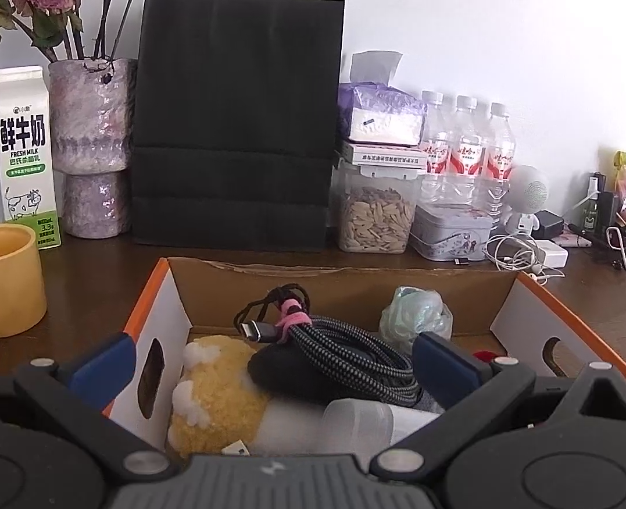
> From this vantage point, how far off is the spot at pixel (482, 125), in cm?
I'd say 64.3cm.
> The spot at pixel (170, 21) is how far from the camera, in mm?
That's 457mm.
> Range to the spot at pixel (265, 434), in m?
The spot at pixel (265, 434) sits about 0.212m away.
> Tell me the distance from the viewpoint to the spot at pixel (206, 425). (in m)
About 0.209m.
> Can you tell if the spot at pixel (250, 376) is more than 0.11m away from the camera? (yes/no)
yes
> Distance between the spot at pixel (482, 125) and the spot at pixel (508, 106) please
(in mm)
Looks like 83mm.
